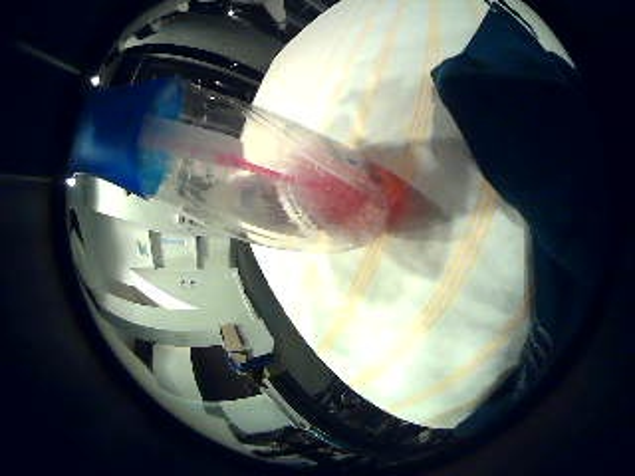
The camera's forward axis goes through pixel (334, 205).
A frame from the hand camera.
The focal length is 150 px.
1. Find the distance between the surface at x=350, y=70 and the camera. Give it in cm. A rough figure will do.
Maybe 18 centimetres.
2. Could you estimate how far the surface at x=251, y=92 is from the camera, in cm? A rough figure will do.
It's roughly 224 centimetres from the lens.
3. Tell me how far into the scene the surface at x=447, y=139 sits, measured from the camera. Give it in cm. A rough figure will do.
Roughly 9 centimetres from the viewpoint.
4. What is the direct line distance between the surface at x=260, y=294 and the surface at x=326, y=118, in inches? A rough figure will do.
It's about 103 inches.
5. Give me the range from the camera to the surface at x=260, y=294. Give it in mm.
Somewhere near 1887 millimetres.
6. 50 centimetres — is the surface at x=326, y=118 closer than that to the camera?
Yes.
